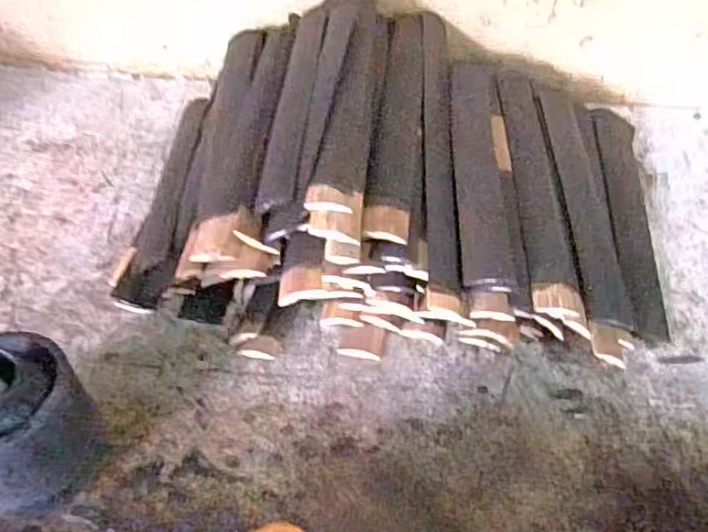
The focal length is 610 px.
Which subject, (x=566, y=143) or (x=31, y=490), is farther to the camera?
(x=566, y=143)

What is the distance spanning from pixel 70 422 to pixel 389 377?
26.4 centimetres

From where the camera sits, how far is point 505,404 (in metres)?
0.55

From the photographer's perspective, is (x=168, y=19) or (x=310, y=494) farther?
(x=168, y=19)

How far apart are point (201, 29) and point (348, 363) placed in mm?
512

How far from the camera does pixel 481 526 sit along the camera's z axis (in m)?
0.48

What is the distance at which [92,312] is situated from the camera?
0.62 m

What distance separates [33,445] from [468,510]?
0.33 meters

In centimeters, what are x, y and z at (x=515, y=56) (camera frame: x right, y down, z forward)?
(20.8, -26.8, 78.4)

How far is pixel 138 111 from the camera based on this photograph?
823 mm

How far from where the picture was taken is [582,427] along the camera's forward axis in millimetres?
529

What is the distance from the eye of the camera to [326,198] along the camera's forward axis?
1.694 ft

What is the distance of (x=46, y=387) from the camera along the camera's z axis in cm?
43.9

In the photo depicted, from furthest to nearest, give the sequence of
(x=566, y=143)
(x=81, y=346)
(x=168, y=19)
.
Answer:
(x=168, y=19) → (x=566, y=143) → (x=81, y=346)

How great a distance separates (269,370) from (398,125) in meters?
0.27

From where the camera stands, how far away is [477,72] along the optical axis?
733 mm

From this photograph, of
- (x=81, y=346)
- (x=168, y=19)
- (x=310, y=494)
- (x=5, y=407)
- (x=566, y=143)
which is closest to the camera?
(x=5, y=407)

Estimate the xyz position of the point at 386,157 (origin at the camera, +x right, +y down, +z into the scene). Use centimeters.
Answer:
(3.3, -10.3, 58.9)

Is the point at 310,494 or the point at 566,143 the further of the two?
the point at 566,143

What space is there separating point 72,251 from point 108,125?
8.34 inches

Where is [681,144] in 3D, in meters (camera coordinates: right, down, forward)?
(0.415, -0.153, 0.757)

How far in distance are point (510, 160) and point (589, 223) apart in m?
0.10

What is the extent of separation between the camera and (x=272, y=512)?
0.48 m
